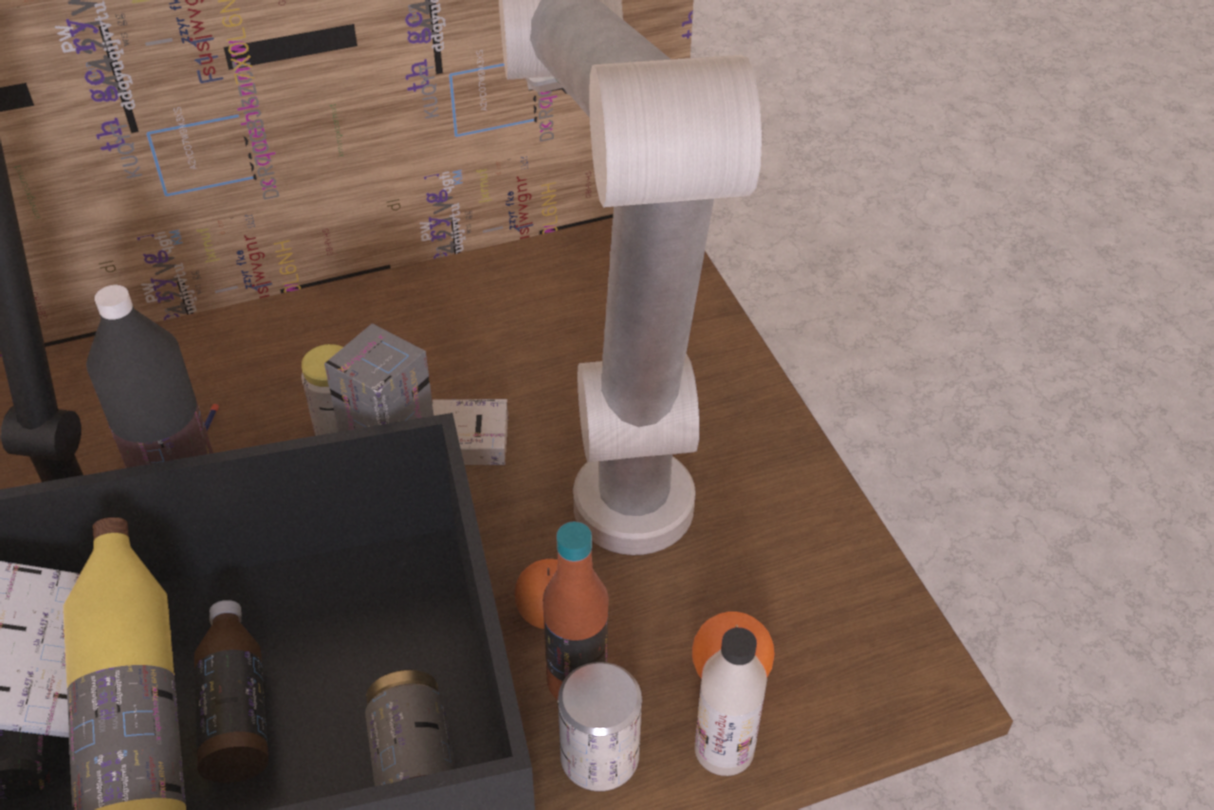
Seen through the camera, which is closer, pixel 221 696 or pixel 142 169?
pixel 221 696

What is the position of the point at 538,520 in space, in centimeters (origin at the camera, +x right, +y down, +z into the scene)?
(-7.5, 12.6, 143.2)

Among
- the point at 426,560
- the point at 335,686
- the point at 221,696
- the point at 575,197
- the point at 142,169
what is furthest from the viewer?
the point at 575,197

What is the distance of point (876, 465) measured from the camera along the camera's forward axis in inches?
107.16

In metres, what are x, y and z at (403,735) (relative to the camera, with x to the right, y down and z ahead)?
(-0.182, 0.295, 1.166)

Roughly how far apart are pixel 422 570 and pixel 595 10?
60.4 centimetres

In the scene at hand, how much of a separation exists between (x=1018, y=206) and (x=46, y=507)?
2680mm

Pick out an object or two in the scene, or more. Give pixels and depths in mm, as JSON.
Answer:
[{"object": "bottle", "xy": [730, 705], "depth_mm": 1133}, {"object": "box", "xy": [478, 428], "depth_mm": 1488}]

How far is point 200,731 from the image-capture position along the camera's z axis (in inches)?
46.91

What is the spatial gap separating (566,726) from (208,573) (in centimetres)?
45.8

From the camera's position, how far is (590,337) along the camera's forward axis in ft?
5.360

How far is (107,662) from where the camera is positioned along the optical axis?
3.631ft

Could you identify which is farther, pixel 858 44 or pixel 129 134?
pixel 858 44

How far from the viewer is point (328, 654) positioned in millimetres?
1309

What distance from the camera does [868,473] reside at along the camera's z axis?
8.877 ft

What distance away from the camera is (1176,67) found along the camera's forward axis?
3778 millimetres

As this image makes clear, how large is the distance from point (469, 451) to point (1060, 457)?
168.5 centimetres

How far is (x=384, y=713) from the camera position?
118.6 cm
